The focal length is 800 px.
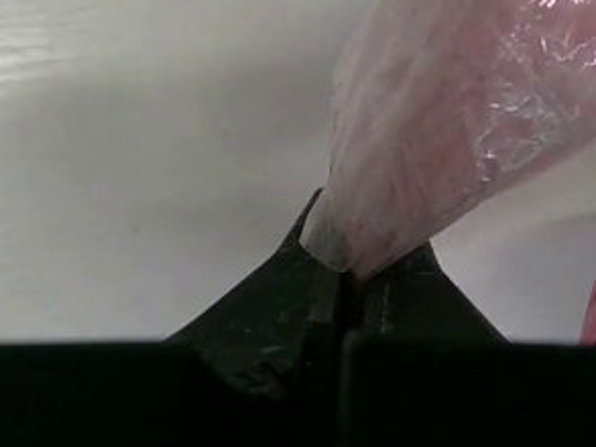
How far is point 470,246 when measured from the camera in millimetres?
320

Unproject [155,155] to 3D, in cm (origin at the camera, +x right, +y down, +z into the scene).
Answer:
(-4.8, -2.4, 27.9)

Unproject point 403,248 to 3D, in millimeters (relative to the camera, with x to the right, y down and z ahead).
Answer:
(14, 3, 102)

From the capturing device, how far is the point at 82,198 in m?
0.274

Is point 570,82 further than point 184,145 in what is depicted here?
No

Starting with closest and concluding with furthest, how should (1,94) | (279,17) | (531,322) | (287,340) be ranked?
(287,340), (1,94), (279,17), (531,322)

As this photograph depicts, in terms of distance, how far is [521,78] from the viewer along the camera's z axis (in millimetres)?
93

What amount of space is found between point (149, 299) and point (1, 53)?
94 millimetres

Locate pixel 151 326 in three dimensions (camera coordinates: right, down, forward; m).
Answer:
(-0.049, 0.034, 0.286)

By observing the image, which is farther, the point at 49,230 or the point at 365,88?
the point at 49,230

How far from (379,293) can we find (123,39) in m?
0.200

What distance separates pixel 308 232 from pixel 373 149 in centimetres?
1.9

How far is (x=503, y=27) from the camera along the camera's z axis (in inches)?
3.63

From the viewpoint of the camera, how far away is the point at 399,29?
0.103 meters

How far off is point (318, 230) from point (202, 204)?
177 mm

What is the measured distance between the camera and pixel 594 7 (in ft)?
0.302

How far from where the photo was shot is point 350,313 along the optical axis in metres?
0.094

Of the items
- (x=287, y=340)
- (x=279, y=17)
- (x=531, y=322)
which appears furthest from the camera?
(x=531, y=322)

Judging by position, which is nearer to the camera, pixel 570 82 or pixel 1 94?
pixel 570 82

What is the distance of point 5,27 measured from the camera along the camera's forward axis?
0.260m

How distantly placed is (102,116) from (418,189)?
0.193 m

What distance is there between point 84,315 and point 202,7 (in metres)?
0.111

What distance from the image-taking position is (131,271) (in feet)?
0.924
